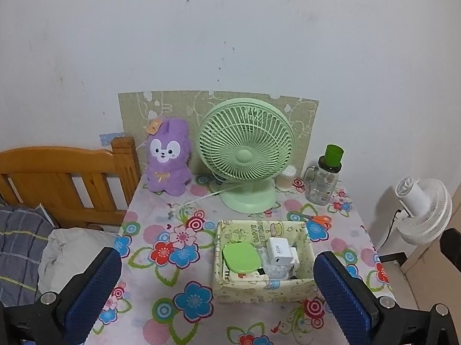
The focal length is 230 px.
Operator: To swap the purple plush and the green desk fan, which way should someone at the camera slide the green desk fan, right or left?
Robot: left
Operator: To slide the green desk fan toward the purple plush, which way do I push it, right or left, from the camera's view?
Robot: left
